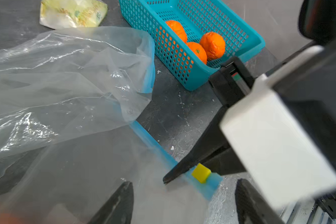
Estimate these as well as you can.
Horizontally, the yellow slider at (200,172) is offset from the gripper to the right.
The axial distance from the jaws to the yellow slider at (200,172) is 0.02 metres.
